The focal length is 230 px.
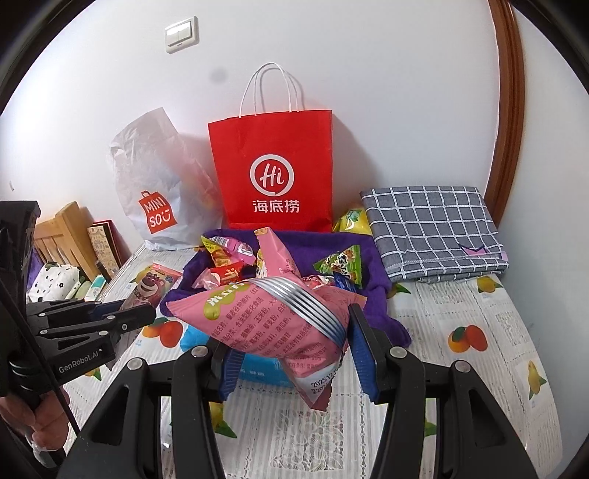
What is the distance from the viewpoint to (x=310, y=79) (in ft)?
1.217

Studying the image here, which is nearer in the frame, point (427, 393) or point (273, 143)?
point (427, 393)

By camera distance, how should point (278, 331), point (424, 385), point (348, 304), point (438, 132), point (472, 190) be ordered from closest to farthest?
1. point (424, 385)
2. point (278, 331)
3. point (348, 304)
4. point (438, 132)
5. point (472, 190)

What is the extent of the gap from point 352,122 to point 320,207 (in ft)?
0.678

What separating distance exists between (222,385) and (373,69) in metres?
0.535

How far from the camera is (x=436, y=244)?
401 millimetres

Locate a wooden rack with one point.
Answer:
[63,236]

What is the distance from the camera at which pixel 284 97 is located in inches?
15.72

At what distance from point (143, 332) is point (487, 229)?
2.474ft

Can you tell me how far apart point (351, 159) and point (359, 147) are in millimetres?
34

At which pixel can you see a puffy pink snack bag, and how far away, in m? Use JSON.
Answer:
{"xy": [272, 324], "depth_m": 0.077}

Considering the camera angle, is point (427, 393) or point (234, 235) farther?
point (234, 235)

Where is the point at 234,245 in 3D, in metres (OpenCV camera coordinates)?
(-0.109, -0.009, 0.375)

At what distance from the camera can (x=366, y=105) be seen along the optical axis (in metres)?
0.396

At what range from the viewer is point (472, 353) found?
0.239m

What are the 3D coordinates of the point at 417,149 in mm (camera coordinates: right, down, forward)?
(273, -233, 438)

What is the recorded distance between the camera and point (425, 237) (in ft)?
1.359

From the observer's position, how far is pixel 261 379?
24.0 cm

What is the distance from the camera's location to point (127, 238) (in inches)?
27.05
